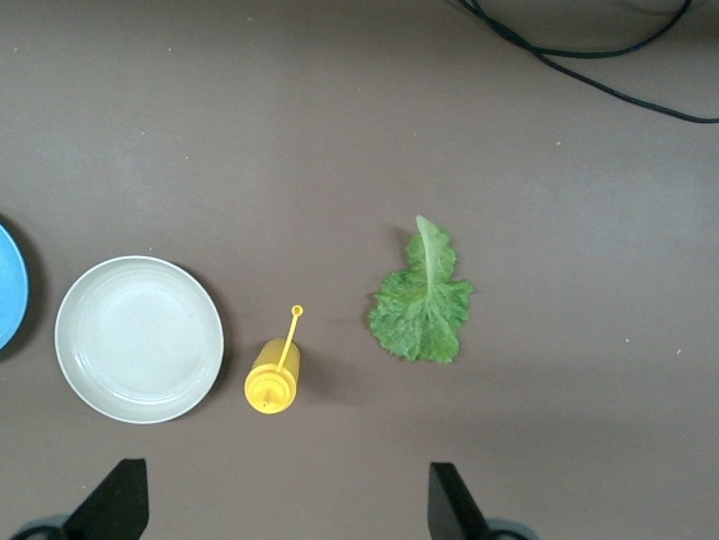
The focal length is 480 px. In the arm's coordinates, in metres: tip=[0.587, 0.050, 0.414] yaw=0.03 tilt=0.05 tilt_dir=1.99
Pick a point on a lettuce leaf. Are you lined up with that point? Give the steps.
Lettuce leaf: at (418, 314)
Going straight down, the gripper lands at: (318, 323)
Error right in the image ≈ 0.116 m
Error up in the image ≈ 0.012 m
Image right, in the arm's axes = (cos(yaw), sin(yaw)) = (cos(0.03), sin(0.03)) = (1.000, 0.030)
Image up, in the arm's axes = (-sin(yaw), cos(yaw)) = (-0.030, 1.000)
Move = error right × image right + error up × image up = 0.116 × (1.000, 0.030) + 0.012 × (-0.030, 1.000) = (0.116, 0.015) m
New position = tip + move = (0.587, 0.050) + (0.116, 0.015) = (0.703, 0.065) m
Length of the move = √(0.116² + 0.015²) = 0.117 m
Lined up (within 0.02 m)? 0.117 ≥ 0.02, so no
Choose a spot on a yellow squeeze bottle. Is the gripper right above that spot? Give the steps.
Yellow squeeze bottle: at (269, 388)
Going straight down, the gripper lands at: (318, 323)
Error right in the image ≈ -0.042 m
Error up in the image ≈ -0.040 m
Image right, in the arm's axes = (cos(yaw), sin(yaw)) = (cos(0.03), sin(0.03)) = (1.000, 0.030)
Image up, in the arm's axes = (-sin(yaw), cos(yaw)) = (-0.030, 1.000)
Move = error right × image right + error up × image up = -0.042 × (1.000, 0.030) + (-0.040) × (-0.030, 1.000) = (-0.041, -0.041) m
New position = tip + move = (0.587, 0.050) + (-0.041, -0.041) = (0.546, 0.009) m
Length of the move = √((-0.041)² + (-0.041)²) = 0.058 m
Lined up (within 0.02 m)? 0.058 ≥ 0.02, so no
